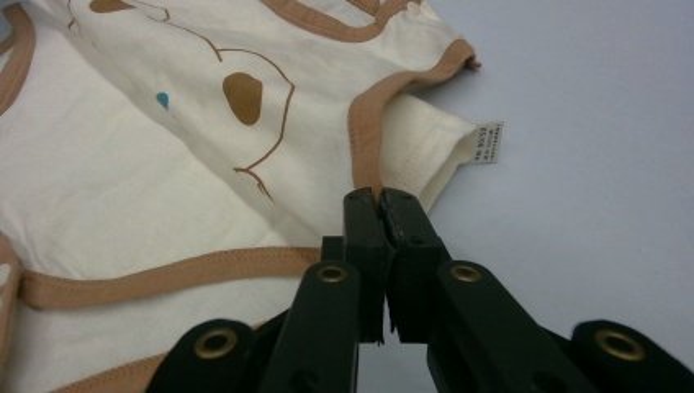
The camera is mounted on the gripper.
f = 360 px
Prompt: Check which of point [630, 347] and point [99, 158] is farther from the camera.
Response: point [99, 158]

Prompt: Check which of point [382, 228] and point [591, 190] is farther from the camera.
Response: point [591, 190]

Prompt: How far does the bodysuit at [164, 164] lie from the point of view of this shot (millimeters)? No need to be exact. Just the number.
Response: 170

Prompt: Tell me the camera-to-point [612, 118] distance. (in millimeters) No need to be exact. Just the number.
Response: 169

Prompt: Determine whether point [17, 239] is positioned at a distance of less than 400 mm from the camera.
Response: yes

